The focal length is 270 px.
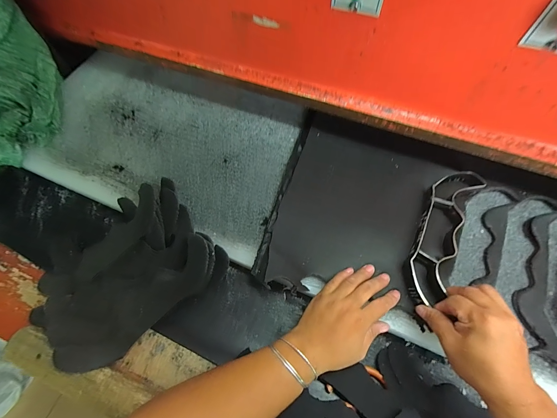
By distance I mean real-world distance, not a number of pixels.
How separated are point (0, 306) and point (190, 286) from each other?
0.279 metres

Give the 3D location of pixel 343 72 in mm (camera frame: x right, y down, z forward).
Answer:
(99, -207, 405)

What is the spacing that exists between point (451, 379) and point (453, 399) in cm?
2.3

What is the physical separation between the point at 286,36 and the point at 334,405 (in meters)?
0.507

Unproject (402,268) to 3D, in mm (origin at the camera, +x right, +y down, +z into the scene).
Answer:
(182, 88, 394)

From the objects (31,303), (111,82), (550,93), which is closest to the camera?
(550,93)

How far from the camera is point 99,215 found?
497mm

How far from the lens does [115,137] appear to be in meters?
0.522

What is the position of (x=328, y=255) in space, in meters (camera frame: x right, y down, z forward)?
(0.078, 0.072, 0.414)

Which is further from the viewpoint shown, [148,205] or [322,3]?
[148,205]

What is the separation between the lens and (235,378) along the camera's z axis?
0.965 ft

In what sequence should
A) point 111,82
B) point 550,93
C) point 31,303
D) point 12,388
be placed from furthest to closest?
point 12,388, point 111,82, point 31,303, point 550,93

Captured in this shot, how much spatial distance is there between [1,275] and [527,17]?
76.8 cm

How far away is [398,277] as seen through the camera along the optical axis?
38.8 cm

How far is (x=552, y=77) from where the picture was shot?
0.995ft

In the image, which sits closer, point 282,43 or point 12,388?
point 282,43

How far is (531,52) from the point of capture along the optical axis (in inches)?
11.52

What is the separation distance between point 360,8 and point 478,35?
0.137 meters

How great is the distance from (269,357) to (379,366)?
16.6cm

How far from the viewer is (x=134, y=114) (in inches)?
21.40

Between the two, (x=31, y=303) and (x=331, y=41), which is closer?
(x=331, y=41)

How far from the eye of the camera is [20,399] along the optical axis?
1.062 metres

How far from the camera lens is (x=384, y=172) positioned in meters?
0.482
